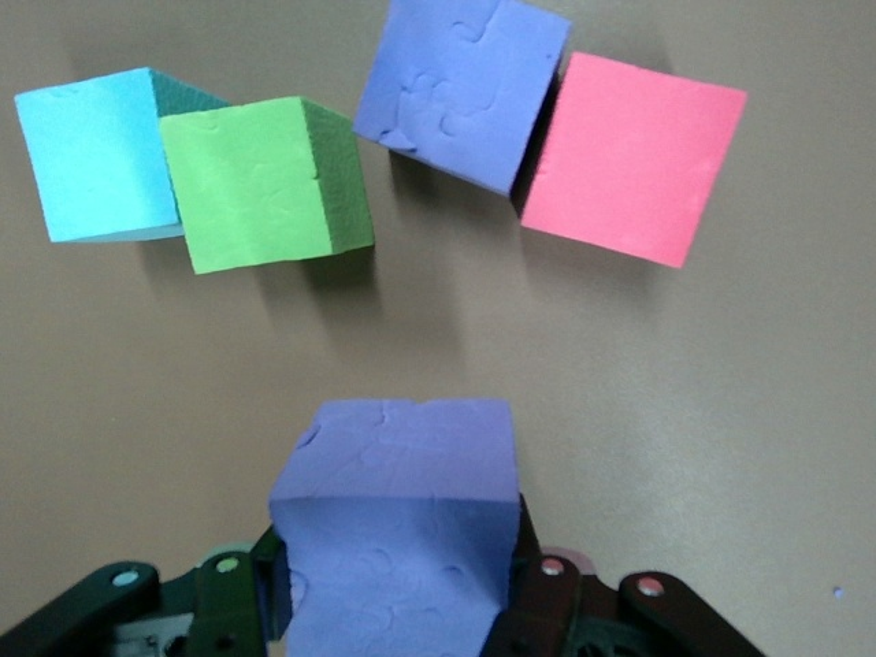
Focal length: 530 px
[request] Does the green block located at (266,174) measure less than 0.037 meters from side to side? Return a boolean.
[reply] False
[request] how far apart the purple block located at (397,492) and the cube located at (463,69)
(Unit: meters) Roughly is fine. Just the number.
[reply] 0.14
